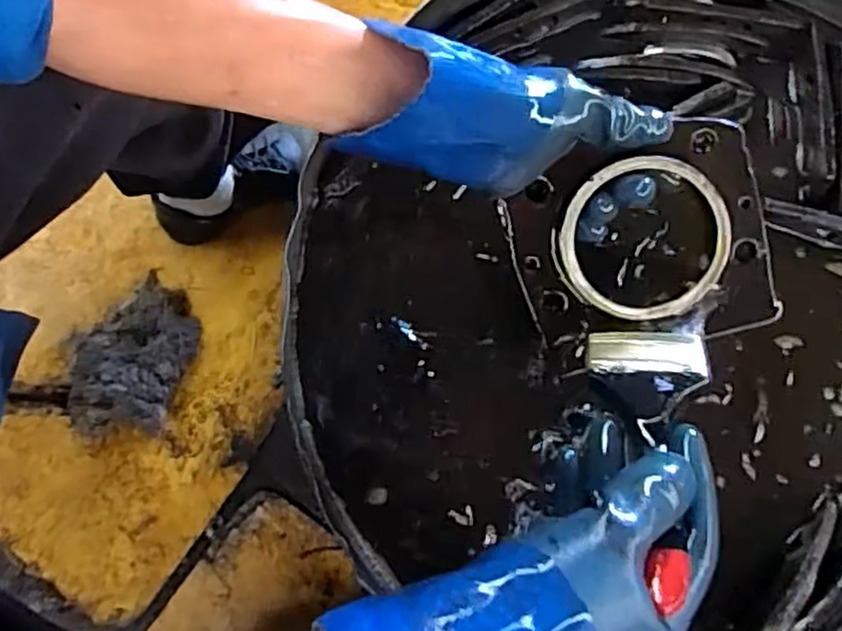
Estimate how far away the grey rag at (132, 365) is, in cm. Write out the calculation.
Opposite edges: (150, 276), (150, 434)
Real span ≈ 19.0 cm
Apparent span = 434 − 276 = 158 px
Focal length ≈ 710 px
Distance from the camera = focal length × real span ÷ apparent span = 710 × 19.0 ÷ 158 = 85.4 cm
